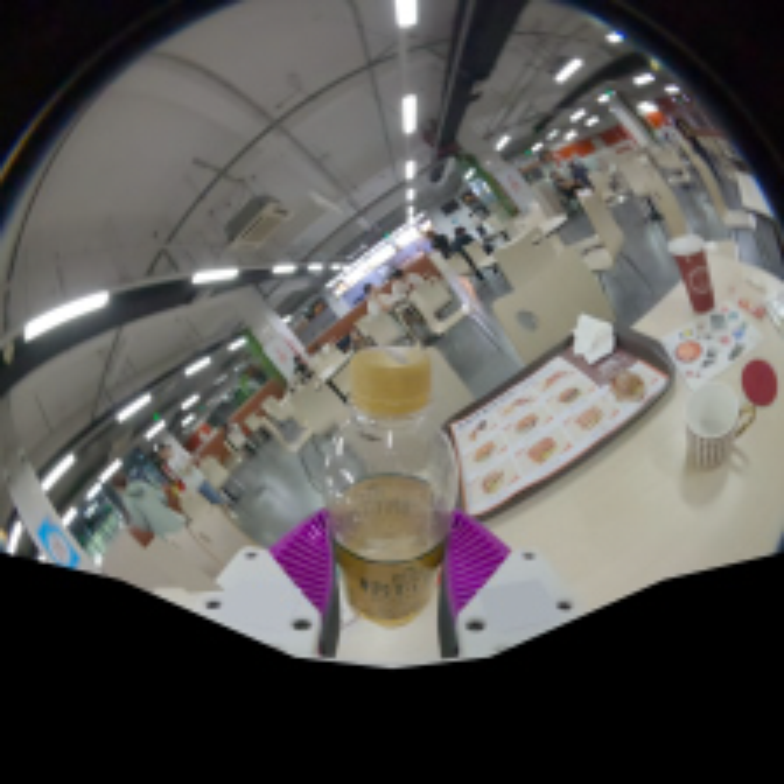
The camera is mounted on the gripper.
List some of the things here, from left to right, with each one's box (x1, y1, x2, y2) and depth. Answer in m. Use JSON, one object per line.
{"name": "beige chair", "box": [290, 382, 350, 438], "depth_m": 2.418}
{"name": "beige chair", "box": [357, 312, 410, 346], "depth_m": 3.890}
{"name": "beige chair", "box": [427, 346, 472, 424], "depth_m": 0.782}
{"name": "brown serving tray", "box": [444, 326, 676, 522], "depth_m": 0.354}
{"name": "beige chair", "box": [494, 248, 616, 364], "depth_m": 0.689}
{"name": "beige chair", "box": [497, 231, 560, 290], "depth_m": 1.431}
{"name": "crumpled white napkin", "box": [574, 315, 616, 364], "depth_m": 0.465}
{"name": "beige chair", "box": [581, 196, 651, 290], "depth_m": 1.288}

